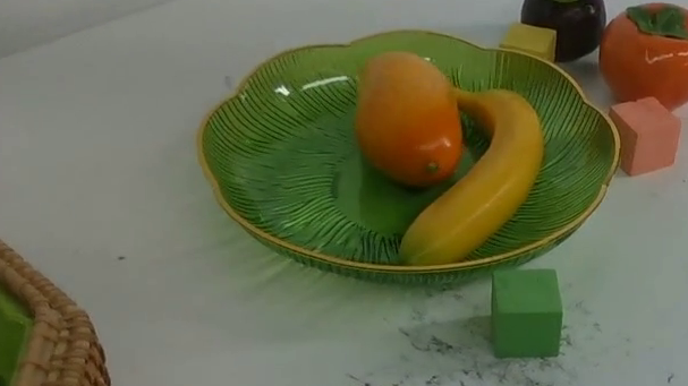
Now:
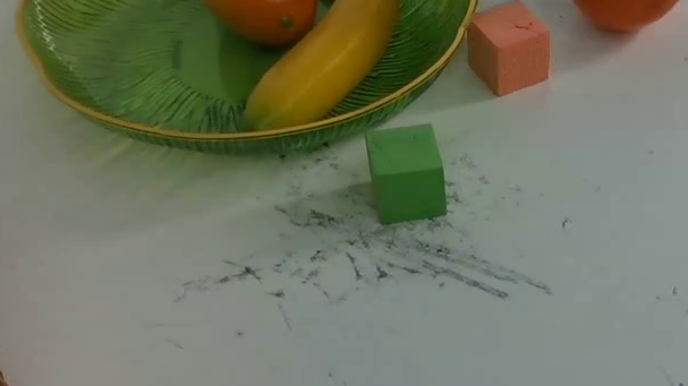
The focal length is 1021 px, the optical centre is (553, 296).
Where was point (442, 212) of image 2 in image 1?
[554, 353]
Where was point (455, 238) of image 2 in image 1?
[563, 379]
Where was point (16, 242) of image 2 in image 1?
[162, 338]
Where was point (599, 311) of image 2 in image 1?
out of view
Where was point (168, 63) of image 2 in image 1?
[319, 189]
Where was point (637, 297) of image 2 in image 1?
out of view
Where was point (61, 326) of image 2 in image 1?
out of view
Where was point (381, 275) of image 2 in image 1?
out of view
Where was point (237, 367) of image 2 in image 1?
out of view
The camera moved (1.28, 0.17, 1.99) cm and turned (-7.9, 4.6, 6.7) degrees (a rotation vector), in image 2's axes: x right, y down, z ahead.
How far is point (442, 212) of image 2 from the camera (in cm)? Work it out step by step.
Same point in image 1: (554, 353)
Lens distortion: small
With the camera's turn undone = (554, 353) rotated by (7.9, -4.6, -6.7) degrees = (470, 216)
Shift in x = 470 - 442 = 28 px
Pixels from centre = 470 - 553 = -83 px
Depth = (focal length * move right - pixels from centre * move ahead) / shift = (1021 * 1.28 - (-83) * 1.99) / 28 = (1306.88 - (-165.17)) / 28 = 1472.05 / 28 = 52.6 cm
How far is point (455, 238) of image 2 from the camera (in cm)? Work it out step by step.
Same point in image 1: (563, 379)
Lens distortion: small
With the camera's turn undone = (563, 379) rotated by (7.9, -4.6, -6.7) degrees = (482, 241)
Shift in x = 482 - 455 = 27 px
Pixels from centre = 482 - 553 = -71 px
Depth = (focal length * move right - pixels from centre * move ahead) / shift = (1021 * 1.28 - (-71) * 1.99) / 27 = (1306.88 - (-141.29)) / 27 = 1448.17 / 27 = 53.6 cm
